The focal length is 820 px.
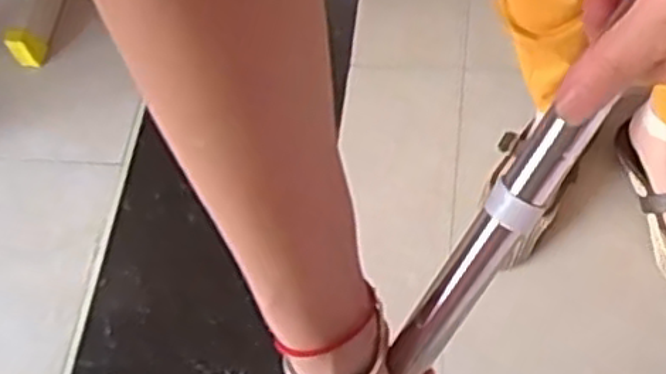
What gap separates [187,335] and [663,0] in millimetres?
757

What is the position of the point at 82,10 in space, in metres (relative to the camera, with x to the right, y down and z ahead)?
(-0.343, -0.248, 1.249)

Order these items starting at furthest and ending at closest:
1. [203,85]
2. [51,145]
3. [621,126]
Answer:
[51,145]
[621,126]
[203,85]

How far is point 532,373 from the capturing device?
0.855 m

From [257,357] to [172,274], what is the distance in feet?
0.478

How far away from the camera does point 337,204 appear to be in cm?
34.1

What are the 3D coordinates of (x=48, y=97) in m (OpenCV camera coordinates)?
(-0.363, -0.117, 1.167)

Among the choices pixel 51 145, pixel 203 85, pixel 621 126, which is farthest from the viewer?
pixel 51 145

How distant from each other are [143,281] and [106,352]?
3.37 inches

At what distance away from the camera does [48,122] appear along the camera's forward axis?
1.141 m

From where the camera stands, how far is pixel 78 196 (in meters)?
1.080

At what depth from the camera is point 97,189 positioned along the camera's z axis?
1.081 metres

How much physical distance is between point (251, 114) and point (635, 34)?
5.40 inches

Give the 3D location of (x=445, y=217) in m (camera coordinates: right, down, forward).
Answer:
(0.132, 0.036, 0.946)

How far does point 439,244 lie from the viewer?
93.0 centimetres

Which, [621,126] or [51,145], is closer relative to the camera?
[621,126]

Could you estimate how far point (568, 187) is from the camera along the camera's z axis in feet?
2.963

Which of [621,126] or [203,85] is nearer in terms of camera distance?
[203,85]

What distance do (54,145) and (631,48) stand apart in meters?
0.953

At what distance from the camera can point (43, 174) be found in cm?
110.5

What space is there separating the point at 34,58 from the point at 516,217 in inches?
38.11

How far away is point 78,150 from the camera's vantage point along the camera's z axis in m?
1.115
